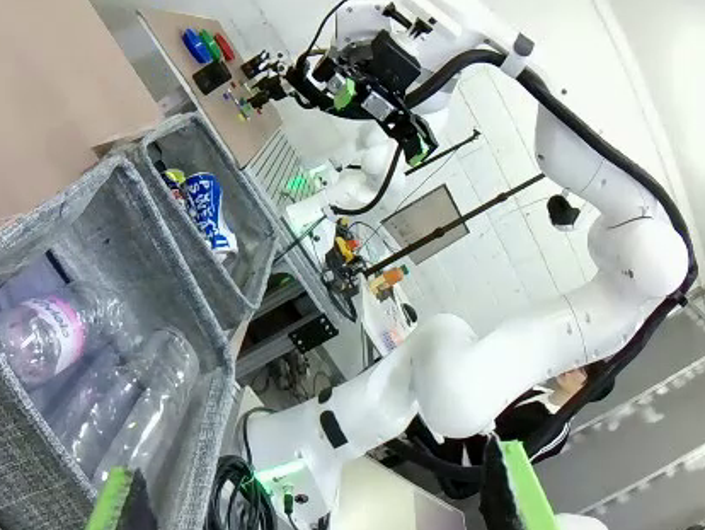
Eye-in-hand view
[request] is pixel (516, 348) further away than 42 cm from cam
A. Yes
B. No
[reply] A
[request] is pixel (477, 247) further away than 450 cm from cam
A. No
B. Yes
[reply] A
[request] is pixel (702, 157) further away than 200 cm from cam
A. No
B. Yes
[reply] B
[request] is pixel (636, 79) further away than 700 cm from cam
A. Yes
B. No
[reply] B
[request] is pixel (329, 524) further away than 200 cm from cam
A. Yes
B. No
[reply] B
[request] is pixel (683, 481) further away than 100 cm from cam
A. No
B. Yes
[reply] B
